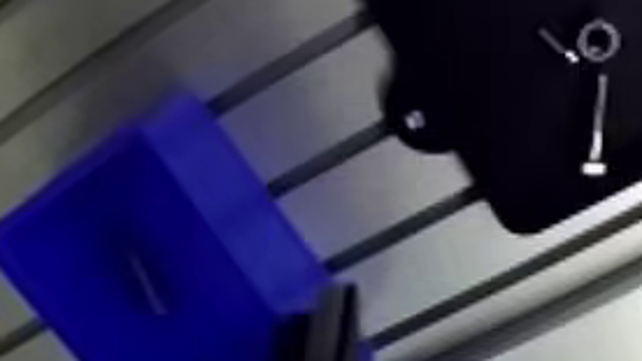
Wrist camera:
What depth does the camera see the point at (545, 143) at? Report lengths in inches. About 16.1in.
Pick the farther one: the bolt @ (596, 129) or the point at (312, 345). The bolt @ (596, 129).
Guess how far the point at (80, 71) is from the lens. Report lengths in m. About 0.438m.
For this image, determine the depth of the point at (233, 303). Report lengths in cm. About 46.7cm.
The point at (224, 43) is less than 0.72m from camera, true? Yes.
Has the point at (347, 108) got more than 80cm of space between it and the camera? No.
